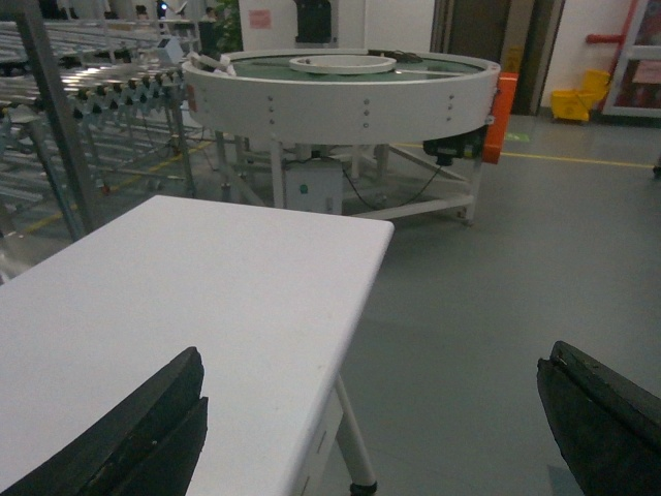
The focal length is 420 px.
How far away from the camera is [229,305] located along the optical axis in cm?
53.8

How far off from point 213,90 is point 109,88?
557 millimetres

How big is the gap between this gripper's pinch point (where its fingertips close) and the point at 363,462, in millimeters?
1002

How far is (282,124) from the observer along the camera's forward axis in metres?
1.714

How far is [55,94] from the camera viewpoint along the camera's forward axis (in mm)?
956

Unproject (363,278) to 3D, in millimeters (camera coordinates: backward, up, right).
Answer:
(-592, -30, 33)

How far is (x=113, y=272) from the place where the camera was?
60.9 centimetres

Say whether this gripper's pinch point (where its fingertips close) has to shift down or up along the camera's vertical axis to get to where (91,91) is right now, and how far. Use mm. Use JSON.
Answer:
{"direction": "up", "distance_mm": 771}

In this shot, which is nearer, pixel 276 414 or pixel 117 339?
pixel 276 414

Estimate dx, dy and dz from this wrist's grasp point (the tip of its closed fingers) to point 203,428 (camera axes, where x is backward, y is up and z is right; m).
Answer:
(0.000, -0.019, -0.041)

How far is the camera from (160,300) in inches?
21.58

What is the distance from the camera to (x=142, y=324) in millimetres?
505

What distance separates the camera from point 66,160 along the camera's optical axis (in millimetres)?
1064

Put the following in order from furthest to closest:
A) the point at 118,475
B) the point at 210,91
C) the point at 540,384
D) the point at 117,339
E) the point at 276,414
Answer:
the point at 210,91 → the point at 117,339 → the point at 276,414 → the point at 540,384 → the point at 118,475

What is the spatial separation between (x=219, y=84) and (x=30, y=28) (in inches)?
36.62

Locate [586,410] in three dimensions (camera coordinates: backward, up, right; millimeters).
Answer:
(-84, -31, 50)

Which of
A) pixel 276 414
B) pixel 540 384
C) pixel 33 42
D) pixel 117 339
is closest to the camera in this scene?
pixel 540 384

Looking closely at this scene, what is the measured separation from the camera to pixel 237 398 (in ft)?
1.333

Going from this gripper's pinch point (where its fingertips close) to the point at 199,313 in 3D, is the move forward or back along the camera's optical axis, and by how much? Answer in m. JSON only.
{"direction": "forward", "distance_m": 0.423}

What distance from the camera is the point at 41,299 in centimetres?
55.0

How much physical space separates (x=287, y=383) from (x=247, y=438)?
70mm

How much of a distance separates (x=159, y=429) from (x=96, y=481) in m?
0.014

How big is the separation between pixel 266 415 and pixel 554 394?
333 millimetres

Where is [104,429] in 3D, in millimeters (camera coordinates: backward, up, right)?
(-73, -30, -41)

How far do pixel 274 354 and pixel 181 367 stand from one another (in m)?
0.382

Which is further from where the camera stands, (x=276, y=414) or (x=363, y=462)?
(x=363, y=462)

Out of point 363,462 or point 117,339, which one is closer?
point 117,339
